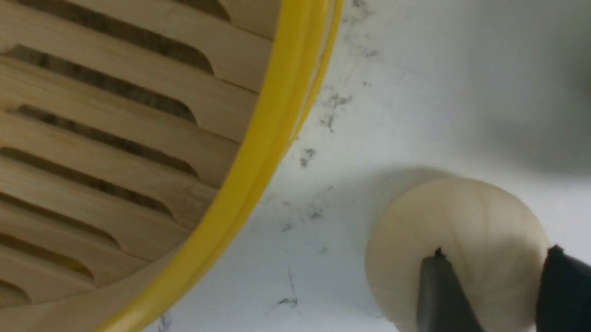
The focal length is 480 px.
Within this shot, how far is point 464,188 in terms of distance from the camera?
0.13 m

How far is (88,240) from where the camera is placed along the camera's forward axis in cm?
13.8

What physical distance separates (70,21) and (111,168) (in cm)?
3.8

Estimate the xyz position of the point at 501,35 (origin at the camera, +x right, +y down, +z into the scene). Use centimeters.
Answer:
(5.8, -3.7, 13.5)

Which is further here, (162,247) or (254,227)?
(254,227)

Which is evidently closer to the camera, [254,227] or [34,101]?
[34,101]

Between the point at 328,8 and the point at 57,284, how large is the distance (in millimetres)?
116

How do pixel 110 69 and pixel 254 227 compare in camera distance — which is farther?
pixel 254 227

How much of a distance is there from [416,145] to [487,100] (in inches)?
0.95

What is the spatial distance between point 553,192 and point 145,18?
12.7cm

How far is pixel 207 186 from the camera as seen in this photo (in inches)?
5.06

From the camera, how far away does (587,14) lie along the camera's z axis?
0.430 ft

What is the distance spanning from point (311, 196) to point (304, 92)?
7.6 cm

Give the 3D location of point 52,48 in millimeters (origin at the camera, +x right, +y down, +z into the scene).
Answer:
(-61, -30, 123)

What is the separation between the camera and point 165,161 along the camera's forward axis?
0.13m

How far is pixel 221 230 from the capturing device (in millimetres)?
90

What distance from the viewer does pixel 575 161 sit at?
14.2cm

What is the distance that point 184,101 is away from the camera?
0.12 m

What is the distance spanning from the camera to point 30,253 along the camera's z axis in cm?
14.4

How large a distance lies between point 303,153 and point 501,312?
7.3 centimetres

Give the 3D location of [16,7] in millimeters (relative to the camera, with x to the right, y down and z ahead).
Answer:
(-69, -39, 121)
